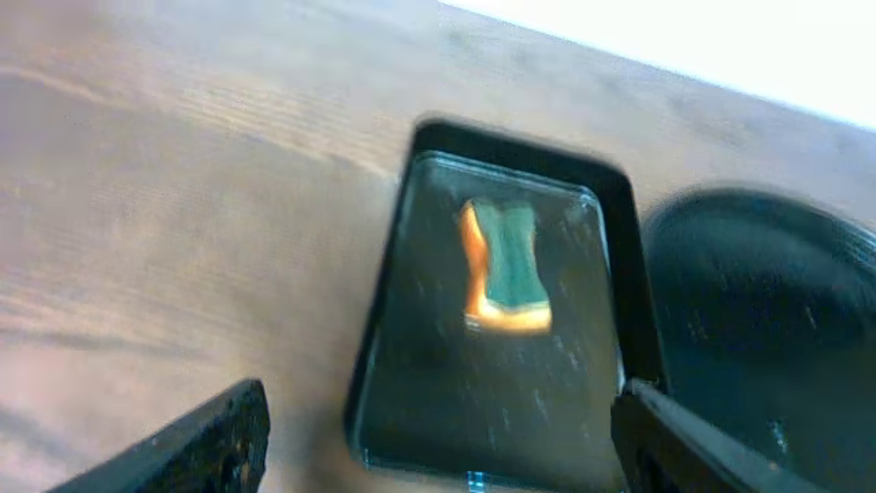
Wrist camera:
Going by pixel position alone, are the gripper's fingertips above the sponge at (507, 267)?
no
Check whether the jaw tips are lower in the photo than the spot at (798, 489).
no
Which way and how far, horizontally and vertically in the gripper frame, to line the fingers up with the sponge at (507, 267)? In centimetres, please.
right 4.4, down 7.2
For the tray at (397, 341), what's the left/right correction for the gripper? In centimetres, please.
left 2.8
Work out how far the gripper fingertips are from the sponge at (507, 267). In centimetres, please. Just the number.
21.1
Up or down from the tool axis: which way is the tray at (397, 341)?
down
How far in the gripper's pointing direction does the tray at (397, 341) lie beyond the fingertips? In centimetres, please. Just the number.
16.0
